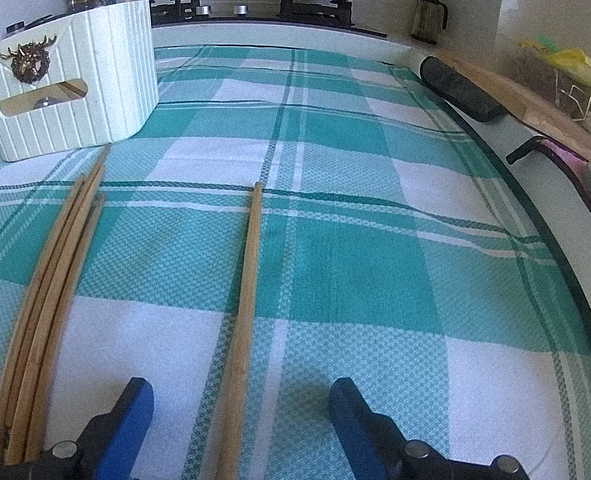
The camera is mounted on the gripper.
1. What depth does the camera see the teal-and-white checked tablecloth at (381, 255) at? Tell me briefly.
Depth: 17.7 cm.
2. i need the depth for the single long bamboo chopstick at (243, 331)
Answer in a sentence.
The camera is 13.2 cm from the single long bamboo chopstick at (243, 331).
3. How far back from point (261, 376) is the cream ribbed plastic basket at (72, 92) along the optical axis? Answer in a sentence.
The cream ribbed plastic basket at (72, 92) is farther by 9.2 cm.
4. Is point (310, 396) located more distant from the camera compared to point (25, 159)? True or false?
false
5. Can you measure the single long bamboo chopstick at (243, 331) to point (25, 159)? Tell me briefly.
Looks like 28.4 cm.
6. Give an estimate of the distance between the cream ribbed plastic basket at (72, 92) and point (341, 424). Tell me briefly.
Just about 29.4 cm.
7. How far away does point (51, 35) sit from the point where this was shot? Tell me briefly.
Approximately 17.2 cm.
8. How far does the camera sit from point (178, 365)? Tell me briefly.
Depth: 11.8 cm.
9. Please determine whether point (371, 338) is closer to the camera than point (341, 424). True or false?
false
